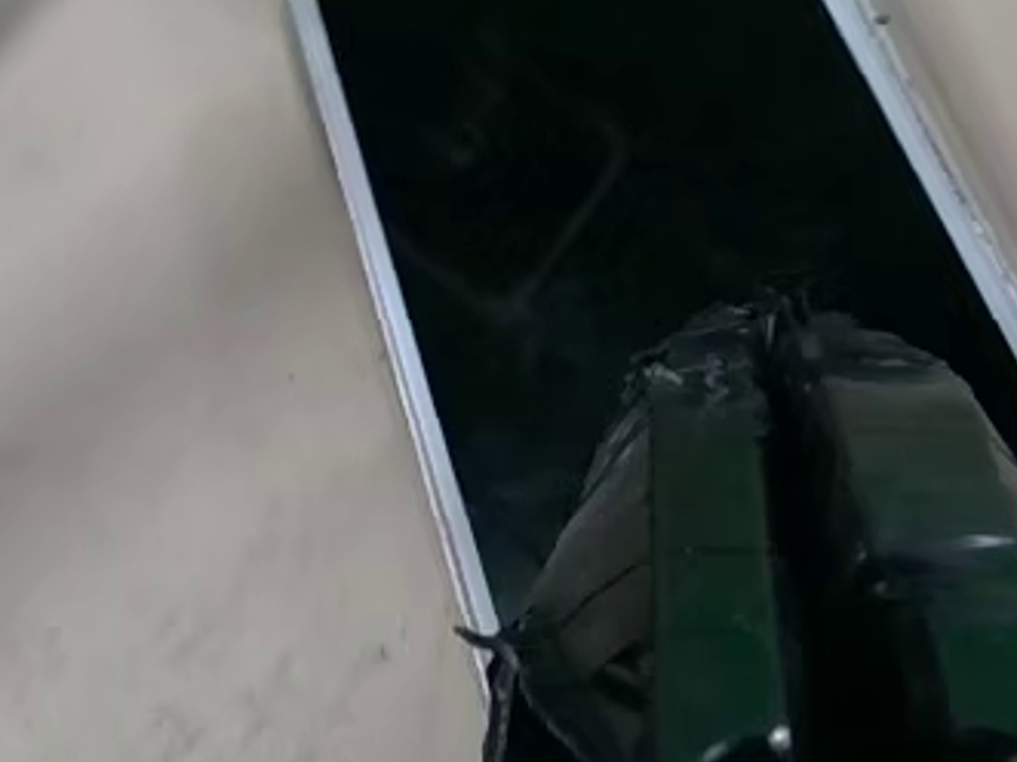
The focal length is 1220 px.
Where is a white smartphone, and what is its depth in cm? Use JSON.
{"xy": [609, 78], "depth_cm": 13.5}
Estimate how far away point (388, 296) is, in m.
0.14
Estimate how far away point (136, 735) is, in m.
0.13
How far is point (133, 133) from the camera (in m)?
0.16
